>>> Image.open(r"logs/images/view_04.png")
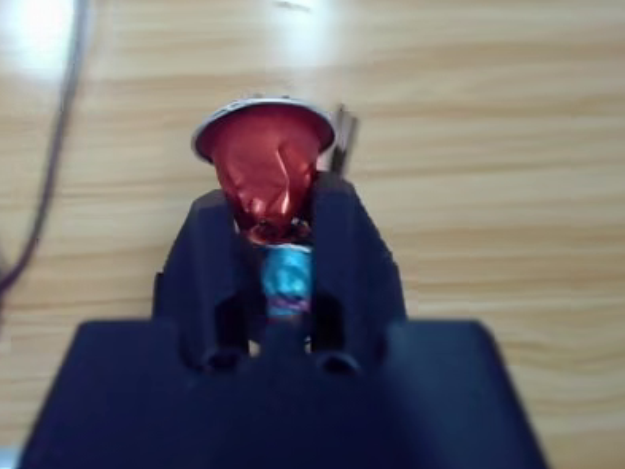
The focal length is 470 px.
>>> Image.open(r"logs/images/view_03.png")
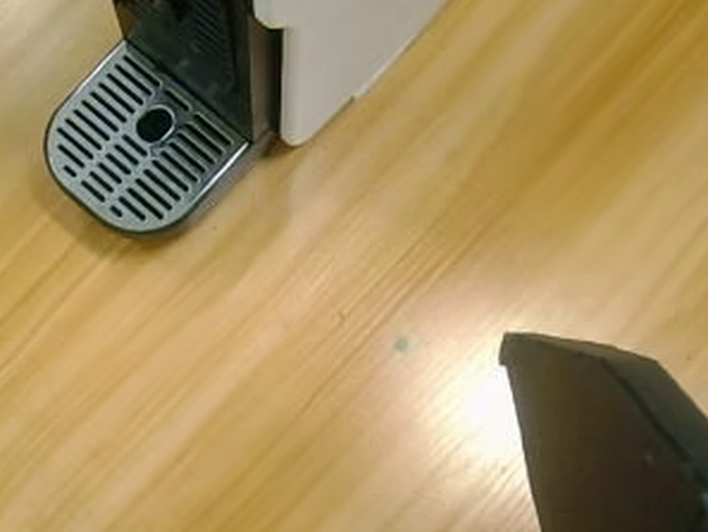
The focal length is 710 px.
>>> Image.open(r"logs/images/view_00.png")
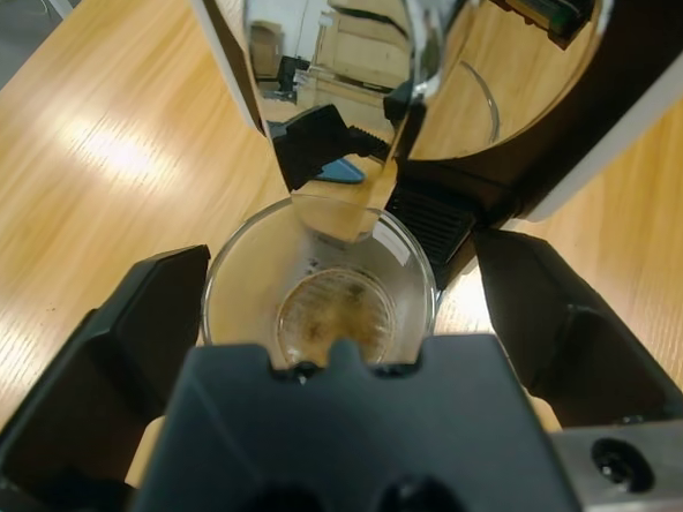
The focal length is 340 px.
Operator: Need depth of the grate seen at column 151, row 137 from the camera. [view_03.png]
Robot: Maybe 35.0 cm.
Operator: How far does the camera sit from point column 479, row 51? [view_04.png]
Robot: I'd estimate 46.7 cm.
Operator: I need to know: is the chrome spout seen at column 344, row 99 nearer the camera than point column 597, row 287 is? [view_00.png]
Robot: Yep
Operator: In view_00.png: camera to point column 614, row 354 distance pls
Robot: 6.8 cm, roughly.
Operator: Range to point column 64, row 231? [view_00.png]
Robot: Point column 64, row 231 sits about 24.1 cm away.
